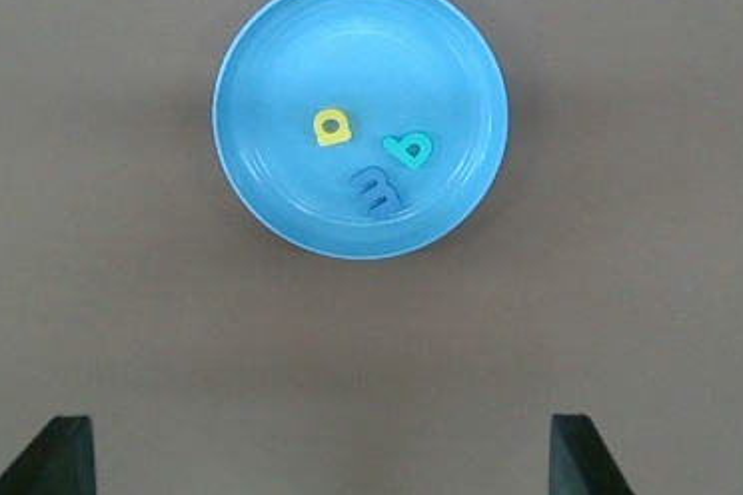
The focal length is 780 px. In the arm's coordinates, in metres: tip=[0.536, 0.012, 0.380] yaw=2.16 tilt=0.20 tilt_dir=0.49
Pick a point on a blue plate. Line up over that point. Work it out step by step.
Blue plate: pixel (360, 110)
Where the gripper would land: (369, 74)
Error right in the image ≈ -0.006 m
Error up in the image ≈ -0.025 m
Image right, in the arm's axes = (cos(yaw), sin(yaw)) = (cos(2.16), sin(2.16)) = (-0.556, 0.831)
Image up, in the arm's axes = (-sin(yaw), cos(yaw)) = (-0.831, -0.556)
Move = error right · image right + error up · image up = -0.006 · (-0.556, 0.831) + (-0.025) · (-0.831, -0.556) = (0.024, 0.009) m
Target = tip + move = (0.536, 0.012) + (0.024, 0.009) = (0.560, 0.021) m
Distance to move = √(0.024² + 0.009²) = 0.026 m
Lined up before moving (within 0.02 m)? 0.026 ≥ 0.02, so no
